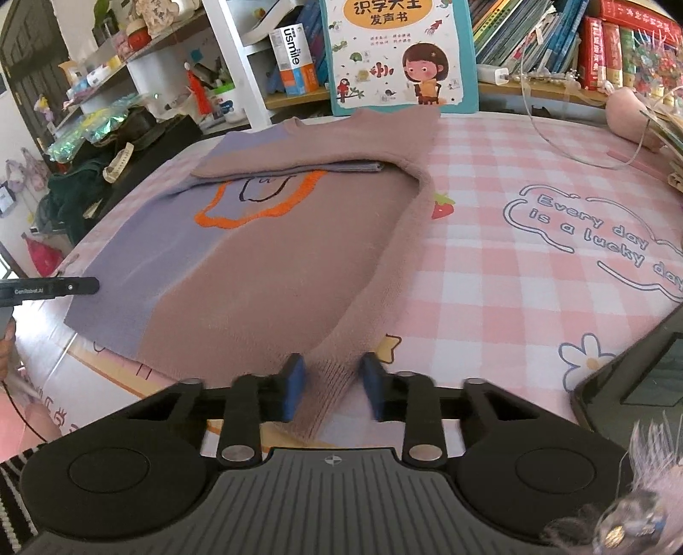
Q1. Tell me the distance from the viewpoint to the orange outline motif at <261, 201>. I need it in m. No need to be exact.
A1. 0.32 m

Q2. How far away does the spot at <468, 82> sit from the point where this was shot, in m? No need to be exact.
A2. 0.38 m

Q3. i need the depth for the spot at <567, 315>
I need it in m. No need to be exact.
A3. 0.16 m

